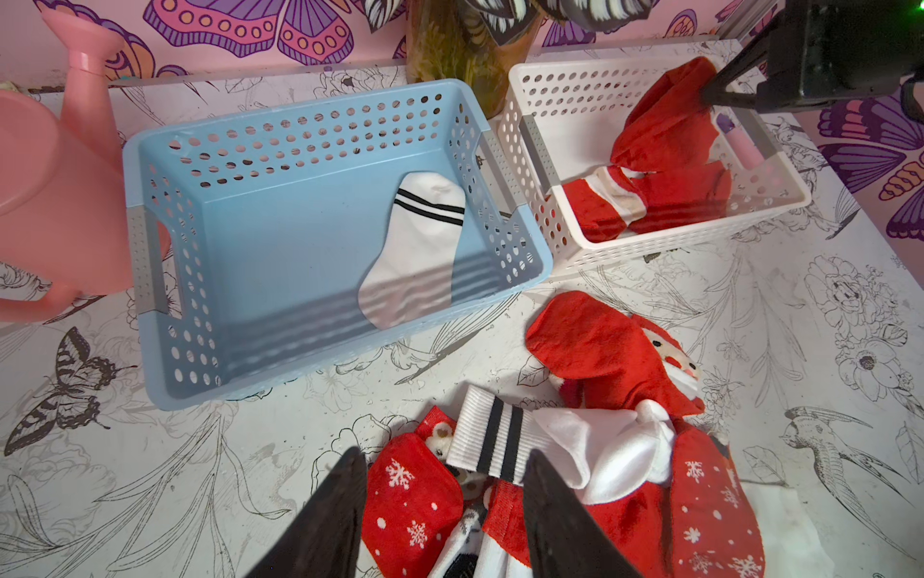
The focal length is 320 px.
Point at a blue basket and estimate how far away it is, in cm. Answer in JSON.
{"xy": [299, 108], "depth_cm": 28.7}
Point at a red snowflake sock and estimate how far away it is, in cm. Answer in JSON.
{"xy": [409, 500], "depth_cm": 24.9}
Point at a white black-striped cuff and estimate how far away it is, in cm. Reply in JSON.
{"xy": [493, 440], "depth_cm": 26.1}
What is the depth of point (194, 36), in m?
0.375
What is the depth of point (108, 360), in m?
0.273
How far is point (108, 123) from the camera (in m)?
0.265
